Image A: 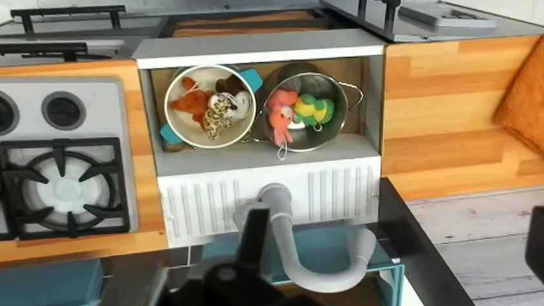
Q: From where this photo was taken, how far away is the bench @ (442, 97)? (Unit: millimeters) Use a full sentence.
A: In this image, the depth of the bench @ (442, 97) is roughly 672mm.
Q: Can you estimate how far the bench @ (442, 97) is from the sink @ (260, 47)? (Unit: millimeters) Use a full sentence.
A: A string stretched from the sink @ (260, 47) to the bench @ (442, 97) would measure 271mm.
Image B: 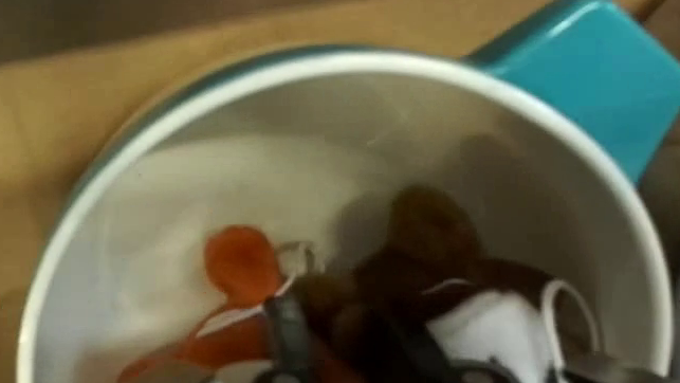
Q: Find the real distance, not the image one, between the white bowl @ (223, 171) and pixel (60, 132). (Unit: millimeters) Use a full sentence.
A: The estimated distance from pixel (60, 132) to the white bowl @ (223, 171) is 42mm.
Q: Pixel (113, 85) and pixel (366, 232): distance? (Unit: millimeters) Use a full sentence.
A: A straight line from pixel (113, 85) to pixel (366, 232) would be 70mm long.
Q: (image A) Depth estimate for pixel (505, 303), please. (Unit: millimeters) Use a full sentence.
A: The distance between the lens and pixel (505, 303) is 521mm.
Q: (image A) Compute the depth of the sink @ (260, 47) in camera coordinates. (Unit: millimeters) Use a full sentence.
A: The sink @ (260, 47) sits 686mm from the camera.
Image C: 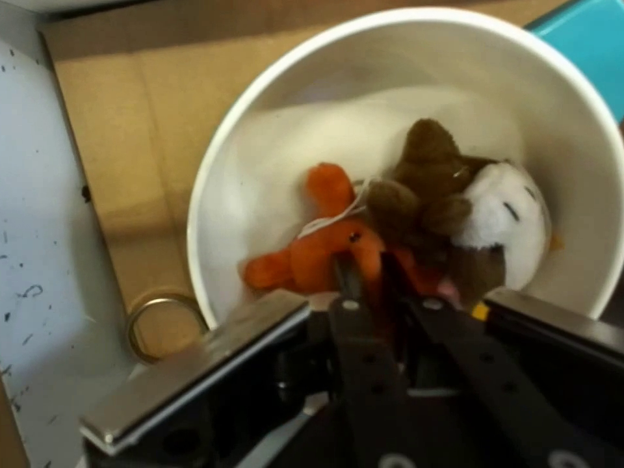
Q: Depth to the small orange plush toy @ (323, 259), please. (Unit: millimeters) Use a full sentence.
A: In camera coordinates, the small orange plush toy @ (323, 259) has a depth of 169mm.
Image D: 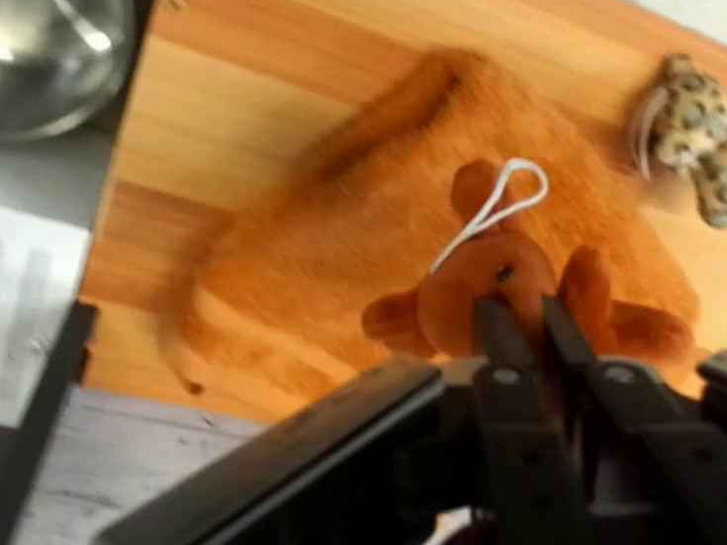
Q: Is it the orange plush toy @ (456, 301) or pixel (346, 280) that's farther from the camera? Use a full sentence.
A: When the orange plush toy @ (456, 301) and pixel (346, 280) are compared by camera distance, the farther is pixel (346, 280).
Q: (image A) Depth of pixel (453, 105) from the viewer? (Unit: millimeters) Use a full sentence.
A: The range from the camera to pixel (453, 105) is 678mm.
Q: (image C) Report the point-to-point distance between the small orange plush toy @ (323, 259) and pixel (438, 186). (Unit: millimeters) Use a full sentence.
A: The vector from the small orange plush toy @ (323, 259) to pixel (438, 186) has a length of 48mm.
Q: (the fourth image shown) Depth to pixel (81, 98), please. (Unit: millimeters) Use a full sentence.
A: From the lens, pixel (81, 98) is about 327mm away.
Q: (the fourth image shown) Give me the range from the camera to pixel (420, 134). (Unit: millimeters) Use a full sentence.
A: In camera coordinates, pixel (420, 134) has a depth of 275mm.
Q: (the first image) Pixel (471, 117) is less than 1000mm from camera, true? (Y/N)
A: Y
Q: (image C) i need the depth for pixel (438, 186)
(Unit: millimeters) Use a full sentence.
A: The distance from the camera to pixel (438, 186) comes out to 171mm.
